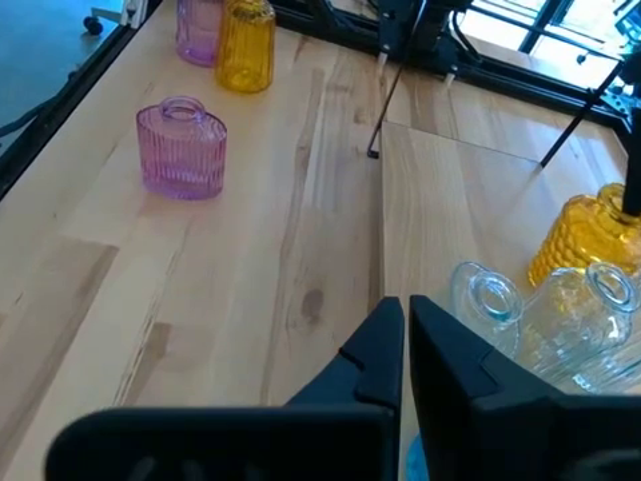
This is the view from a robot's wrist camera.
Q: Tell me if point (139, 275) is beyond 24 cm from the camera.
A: yes
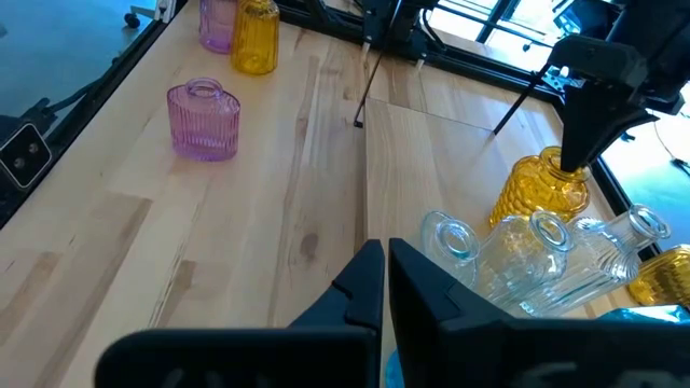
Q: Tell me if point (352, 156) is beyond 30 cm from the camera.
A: yes
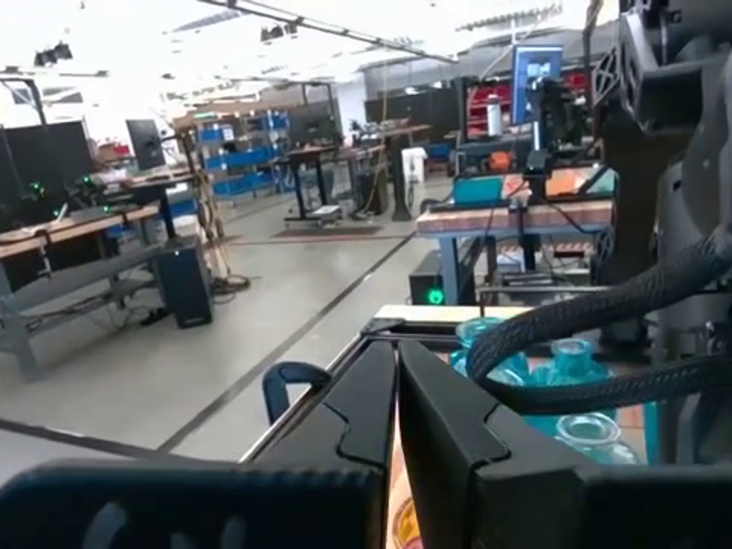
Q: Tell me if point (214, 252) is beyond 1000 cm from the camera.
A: no
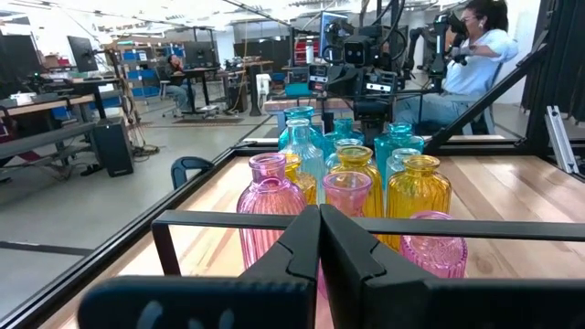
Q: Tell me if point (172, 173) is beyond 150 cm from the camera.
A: no
